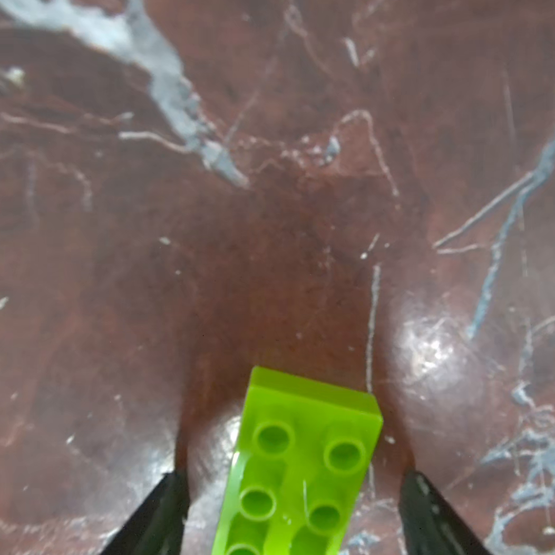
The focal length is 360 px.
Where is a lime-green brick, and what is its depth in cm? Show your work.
Location: (308, 423)
Edges: (226, 485), (350, 515)
Apparent size = √((350 - 226)² + (515 - 485)²) = 128 px
True size ≈ 3.0 cm
Distance = focal length · true size / apparent size = 360 · 3.0 / 128 = 8.4 cm
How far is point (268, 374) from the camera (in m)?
0.086
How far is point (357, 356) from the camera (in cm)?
8.8
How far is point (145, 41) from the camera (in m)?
0.072
